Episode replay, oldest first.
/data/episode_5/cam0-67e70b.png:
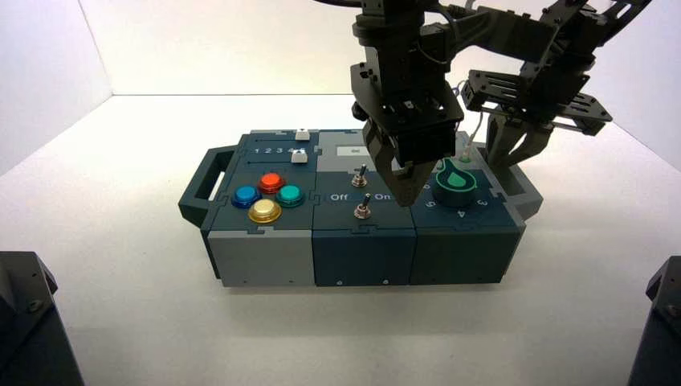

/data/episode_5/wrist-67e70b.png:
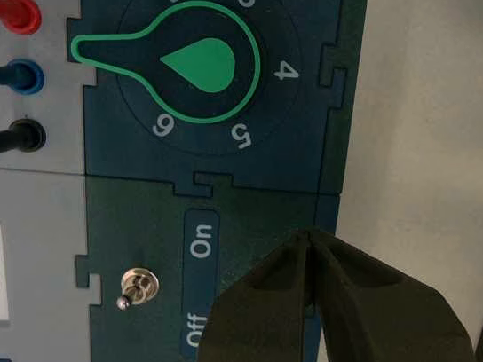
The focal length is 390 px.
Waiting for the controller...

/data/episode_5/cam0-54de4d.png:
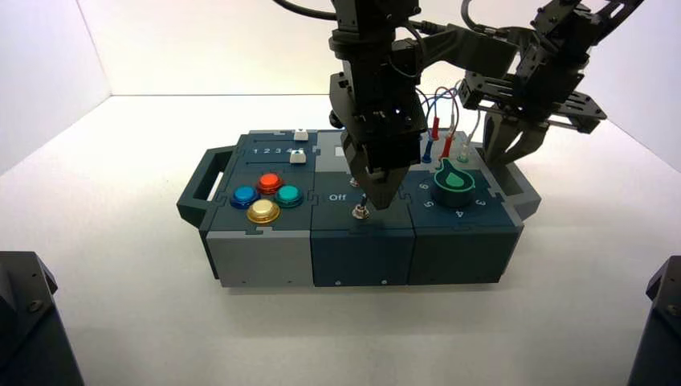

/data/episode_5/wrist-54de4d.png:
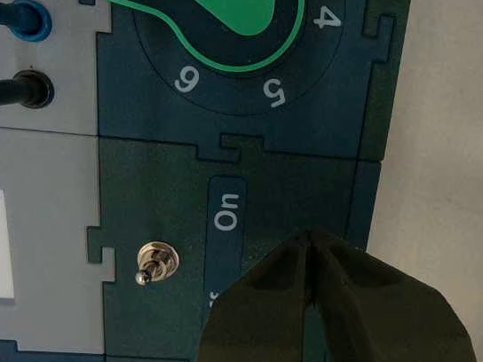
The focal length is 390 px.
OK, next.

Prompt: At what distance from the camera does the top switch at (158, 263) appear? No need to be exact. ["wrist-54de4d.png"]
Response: Estimated at 15 cm.

